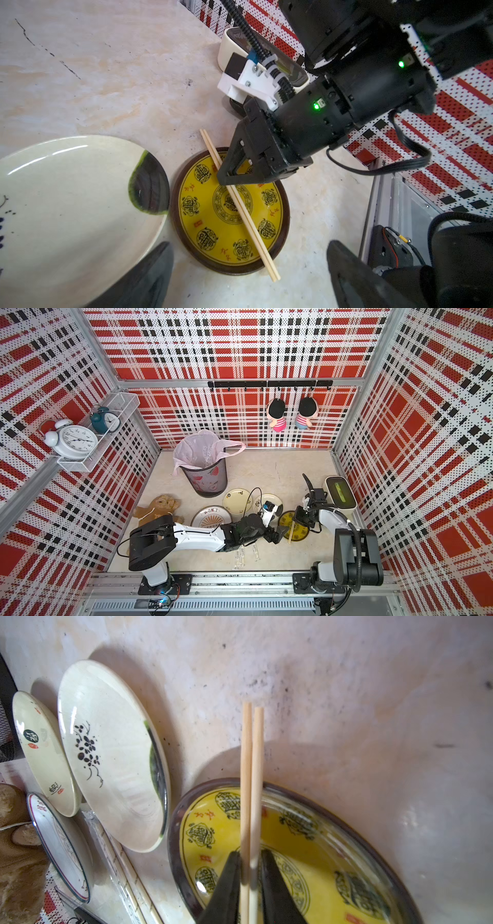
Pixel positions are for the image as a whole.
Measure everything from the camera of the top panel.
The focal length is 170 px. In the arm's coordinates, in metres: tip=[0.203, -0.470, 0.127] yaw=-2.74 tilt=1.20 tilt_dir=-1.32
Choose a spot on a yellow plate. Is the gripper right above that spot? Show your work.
Yellow plate: at (229, 268)
Spot straight below the gripper: (208, 277)
Gap right in the picture: about 0.021 m
Gap up in the picture: about 0.008 m
Picture right, in the arm's axes = (cos(yaw), sin(yaw)) = (cos(-2.74), sin(-2.74)) = (-0.920, -0.391)
Picture up, in the arm's axes = (-sin(yaw), cos(yaw)) = (0.391, -0.920)
Move = gap right * picture right + gap up * picture up = 0.021 * (-0.920, -0.391) + 0.008 * (0.391, -0.920) = (-0.016, -0.016) m
Target = tip + move = (0.203, -0.470) + (-0.016, -0.016) = (0.187, -0.486) m
Distance to move = sqrt((-0.016)^2 + (-0.016)^2) = 0.023 m
Lined up (within 0.02 m)? 0.023 >= 0.02, so no
